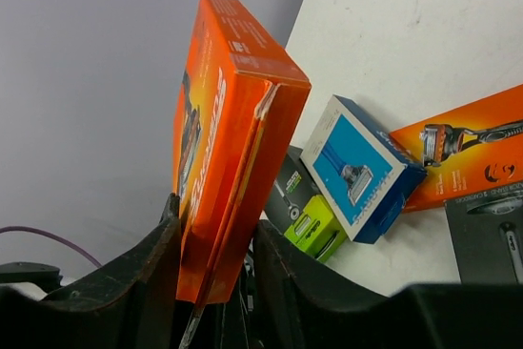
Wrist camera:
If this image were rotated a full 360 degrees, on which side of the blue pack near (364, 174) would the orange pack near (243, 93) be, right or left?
left
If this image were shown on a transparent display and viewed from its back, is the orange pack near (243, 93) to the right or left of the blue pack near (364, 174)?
right
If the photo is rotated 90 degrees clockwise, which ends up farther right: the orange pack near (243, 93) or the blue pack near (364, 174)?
the orange pack
